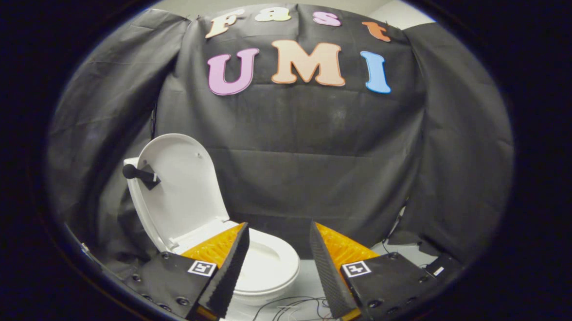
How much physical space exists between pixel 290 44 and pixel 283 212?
981mm

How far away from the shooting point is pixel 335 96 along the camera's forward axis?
2.114ft

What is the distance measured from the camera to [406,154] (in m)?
0.675

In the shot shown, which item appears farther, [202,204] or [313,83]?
[313,83]

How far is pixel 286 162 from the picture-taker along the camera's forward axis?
74.6 centimetres

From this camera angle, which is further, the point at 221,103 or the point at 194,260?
the point at 221,103

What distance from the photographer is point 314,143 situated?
717 mm

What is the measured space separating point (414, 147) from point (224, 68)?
113.1cm

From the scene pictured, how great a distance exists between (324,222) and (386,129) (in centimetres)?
64.9

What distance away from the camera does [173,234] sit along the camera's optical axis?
370mm

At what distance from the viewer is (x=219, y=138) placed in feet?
2.455

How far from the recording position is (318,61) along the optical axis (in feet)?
1.919

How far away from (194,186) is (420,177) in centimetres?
113.6

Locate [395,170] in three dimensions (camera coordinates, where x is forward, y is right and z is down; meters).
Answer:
(0.691, 0.573, 0.057)

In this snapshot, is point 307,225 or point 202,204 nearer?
point 202,204

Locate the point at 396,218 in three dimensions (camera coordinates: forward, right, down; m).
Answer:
(0.758, 0.696, 0.410)

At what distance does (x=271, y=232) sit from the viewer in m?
0.815
